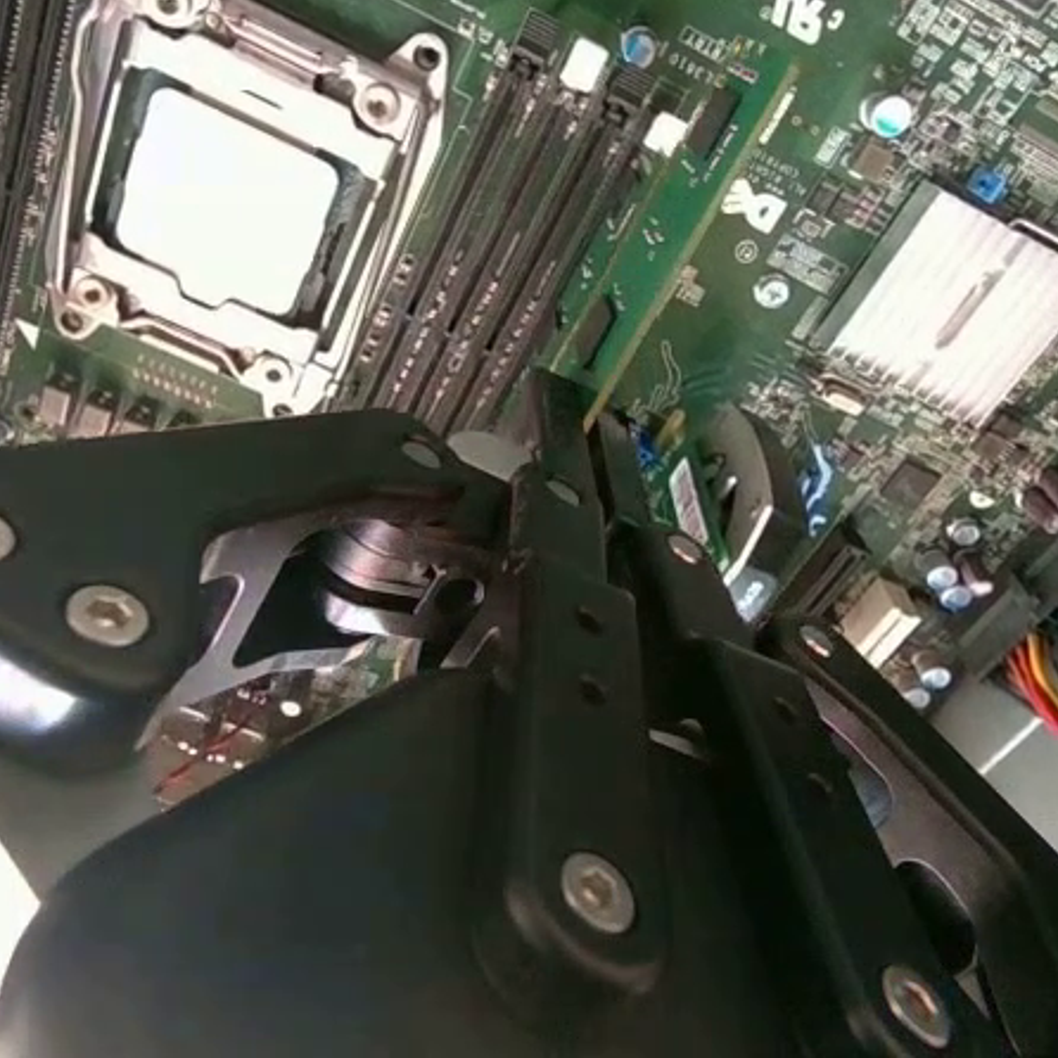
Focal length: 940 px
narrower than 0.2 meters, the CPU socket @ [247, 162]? Yes.
